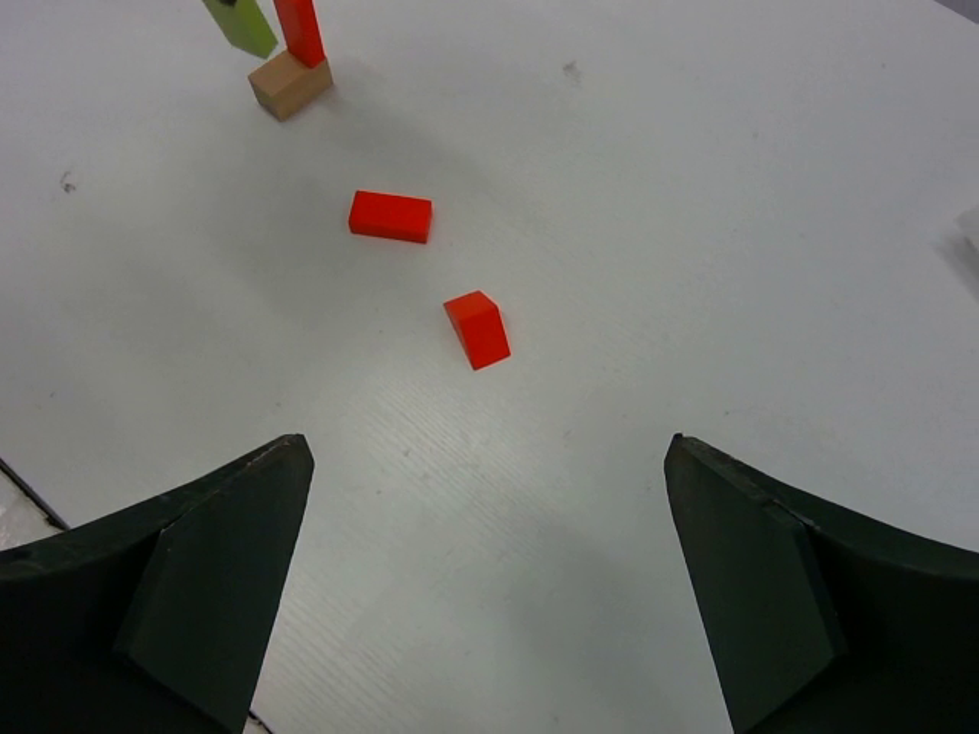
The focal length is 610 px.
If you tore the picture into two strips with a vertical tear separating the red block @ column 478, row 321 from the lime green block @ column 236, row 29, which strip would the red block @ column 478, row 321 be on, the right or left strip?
Right

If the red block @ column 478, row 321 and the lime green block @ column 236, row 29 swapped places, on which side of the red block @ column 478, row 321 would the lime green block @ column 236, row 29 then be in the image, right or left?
Right

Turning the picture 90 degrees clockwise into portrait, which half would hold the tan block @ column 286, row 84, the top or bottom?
Top

